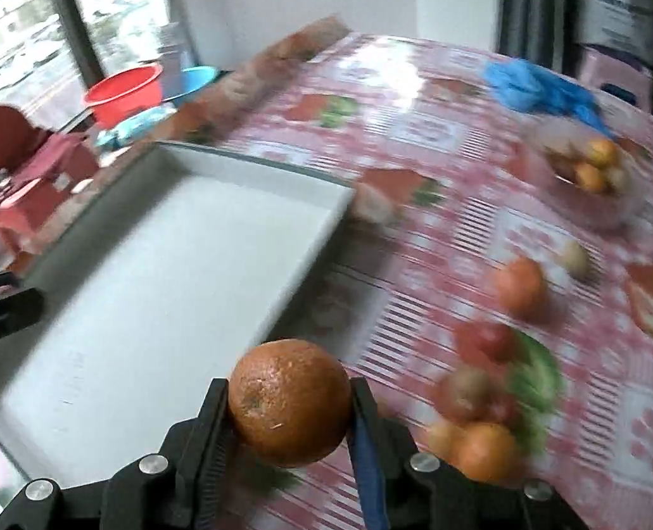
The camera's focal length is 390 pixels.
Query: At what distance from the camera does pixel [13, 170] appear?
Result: about 94 cm
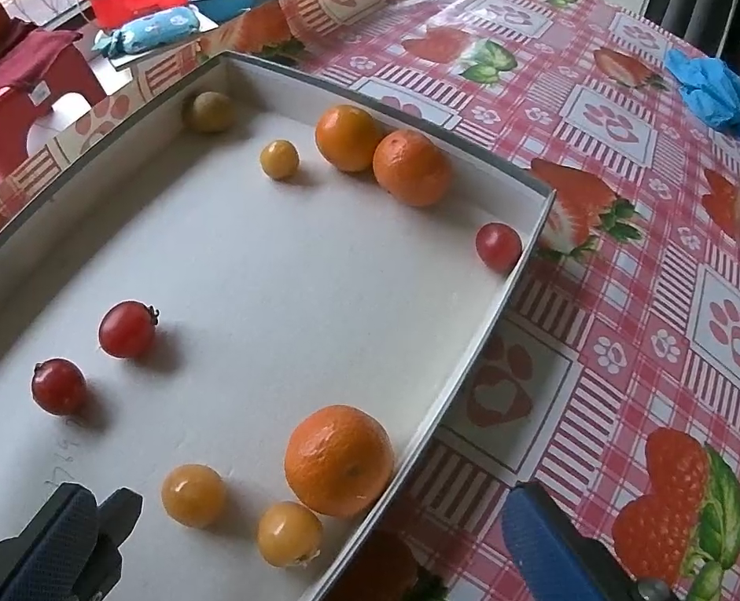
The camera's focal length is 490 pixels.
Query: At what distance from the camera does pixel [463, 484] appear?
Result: about 18 cm
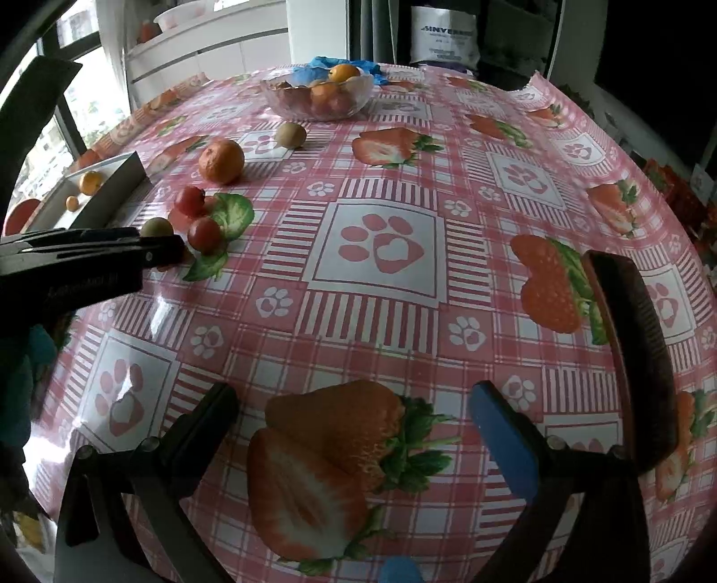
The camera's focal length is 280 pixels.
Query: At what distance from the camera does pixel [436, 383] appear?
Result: about 11 cm
